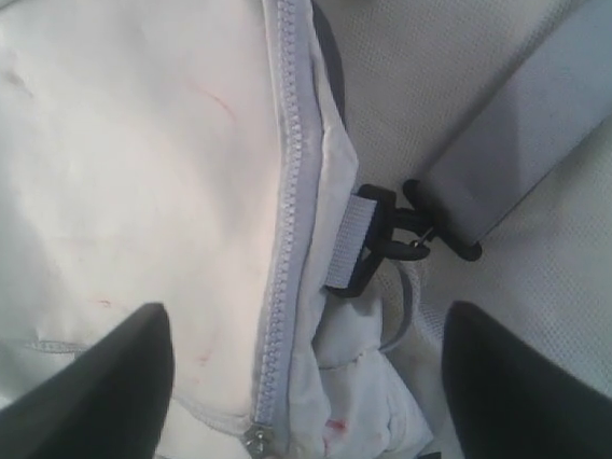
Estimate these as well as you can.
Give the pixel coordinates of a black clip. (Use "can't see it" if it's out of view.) column 378, row 232
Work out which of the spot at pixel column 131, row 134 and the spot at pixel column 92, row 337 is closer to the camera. The nearer one is the spot at pixel column 131, row 134.
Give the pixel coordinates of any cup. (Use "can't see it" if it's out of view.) can't see it
